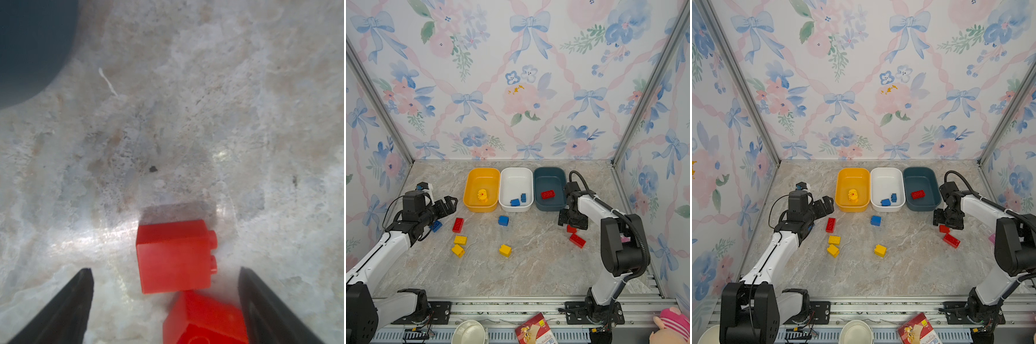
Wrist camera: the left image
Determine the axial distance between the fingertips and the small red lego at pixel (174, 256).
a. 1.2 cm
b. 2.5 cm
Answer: a
